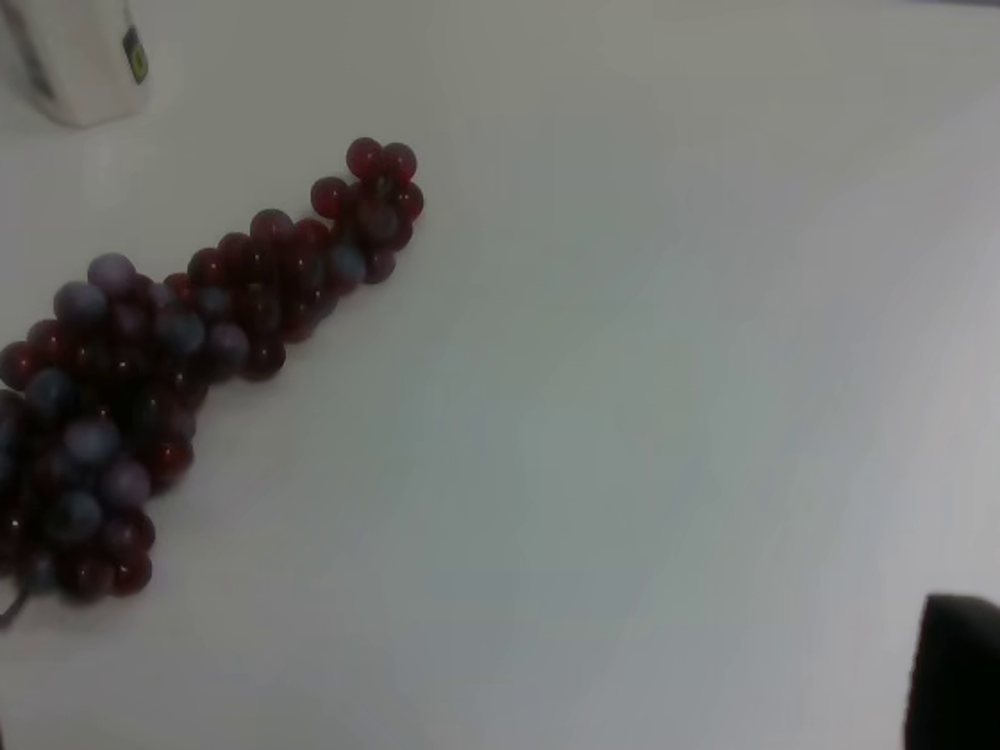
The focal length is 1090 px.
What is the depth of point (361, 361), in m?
0.461
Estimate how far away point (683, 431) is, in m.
0.441
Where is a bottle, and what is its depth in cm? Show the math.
Location: (74, 63)
Opposite edges: (27, 69), (140, 34)
Size in pixels = √((140 − 27)² + (69 − 34)²) = 118 px
Real size ≈ 5.4 cm
Distance from the camera = focal length × real size ÷ size in pixels = 1090 × 5.4 ÷ 118 = 49.9 cm
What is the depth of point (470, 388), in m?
0.453
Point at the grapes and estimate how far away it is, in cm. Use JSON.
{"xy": [165, 375], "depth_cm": 40.6}
